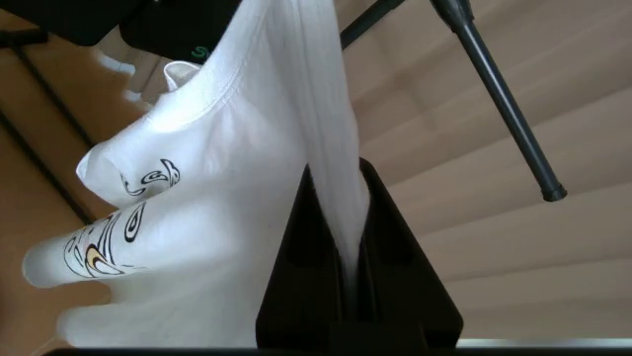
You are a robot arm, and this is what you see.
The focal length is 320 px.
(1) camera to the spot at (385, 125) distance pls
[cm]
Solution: roughly 86.8 cm
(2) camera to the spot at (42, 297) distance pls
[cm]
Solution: roughly 90.6 cm
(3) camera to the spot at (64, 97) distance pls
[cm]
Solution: roughly 112.6 cm
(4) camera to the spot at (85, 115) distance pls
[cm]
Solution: roughly 115.2 cm
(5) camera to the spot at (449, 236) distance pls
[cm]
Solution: roughly 92.9 cm
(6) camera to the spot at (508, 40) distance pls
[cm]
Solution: roughly 61.9 cm
